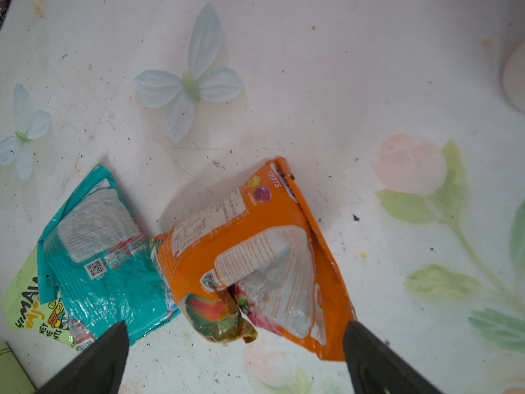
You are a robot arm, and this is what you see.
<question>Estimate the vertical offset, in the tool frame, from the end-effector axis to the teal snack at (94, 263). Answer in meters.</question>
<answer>0.03 meters down</answer>
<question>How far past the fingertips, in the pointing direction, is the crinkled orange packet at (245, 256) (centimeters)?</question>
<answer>3 centimeters</answer>
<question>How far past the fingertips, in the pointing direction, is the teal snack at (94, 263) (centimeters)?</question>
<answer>8 centimeters</answer>
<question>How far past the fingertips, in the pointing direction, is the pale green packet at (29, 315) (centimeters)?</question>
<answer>10 centimeters</answer>
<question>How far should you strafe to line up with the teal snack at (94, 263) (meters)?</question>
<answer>0.11 meters left</answer>
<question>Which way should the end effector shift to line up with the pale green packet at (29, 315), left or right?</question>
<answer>left</answer>
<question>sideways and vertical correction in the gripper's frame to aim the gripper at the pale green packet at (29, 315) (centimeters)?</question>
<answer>22 centimeters left, 11 centimeters down</answer>
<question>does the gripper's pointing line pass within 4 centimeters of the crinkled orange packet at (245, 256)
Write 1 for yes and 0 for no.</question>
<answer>1</answer>
